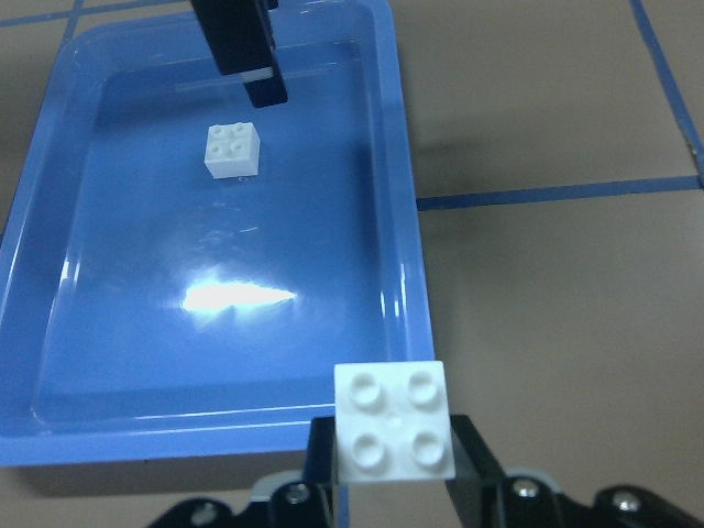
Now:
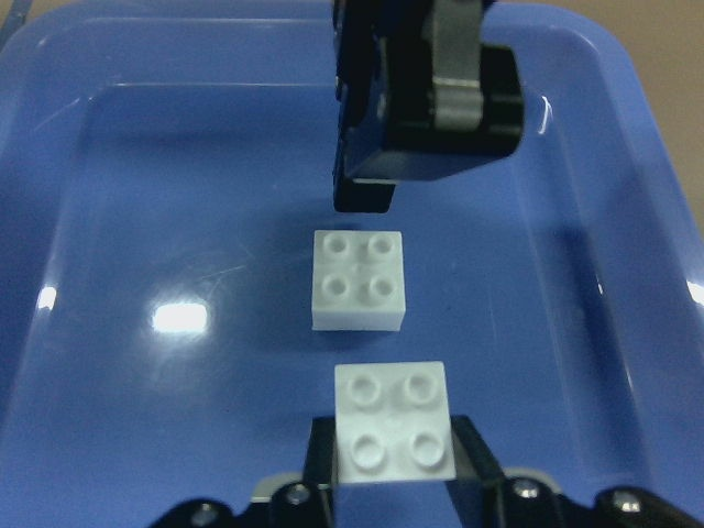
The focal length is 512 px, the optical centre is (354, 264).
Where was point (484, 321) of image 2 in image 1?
[304, 166]
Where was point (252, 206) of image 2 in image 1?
[188, 124]
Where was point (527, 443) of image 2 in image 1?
[316, 219]
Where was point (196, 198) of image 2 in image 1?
[159, 124]
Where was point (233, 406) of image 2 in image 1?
[174, 217]
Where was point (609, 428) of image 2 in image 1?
[361, 209]
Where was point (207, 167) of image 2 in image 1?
[165, 108]
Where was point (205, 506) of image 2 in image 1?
on the gripper
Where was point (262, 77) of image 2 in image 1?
[195, 55]
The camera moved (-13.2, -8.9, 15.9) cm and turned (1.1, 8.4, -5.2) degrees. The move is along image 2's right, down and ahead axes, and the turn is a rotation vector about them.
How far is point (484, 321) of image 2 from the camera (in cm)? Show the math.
Same point in image 1: (304, 166)
Lens distortion: small
Without the rotation = (304, 166) rotated by (-1.1, -8.4, 5.2) degrees = (236, 166)
Parallax in x = 236 - 484 = -248 px
Pixels from centre = 236 - 354 = -118 px
Depth = (focal length * move right - pixels from centre * move ahead) / parallax = (512 * (-13.2) - (-118) * 15.9) / (-248) = (-6758.4 - (-1876.2)) / (-248) = -4882.2 / (-248) = 19.7 cm
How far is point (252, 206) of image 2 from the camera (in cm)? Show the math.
Same point in image 1: (188, 124)
Lens distortion: small
Without the rotation = (188, 124) rotated by (-1.1, -8.4, 5.2) degrees = (116, 108)
Parallax in x = 116 - 252 = -136 px
Pixels from centre = 116 - 354 = -238 px
Depth = (focal length * move right - pixels from centre * move ahead) / parallax = (512 * (-13.2) - (-238) * 15.9) / (-136) = (-6758.4 - (-3784.2)) / (-136) = -2974.2 / (-136) = 21.9 cm
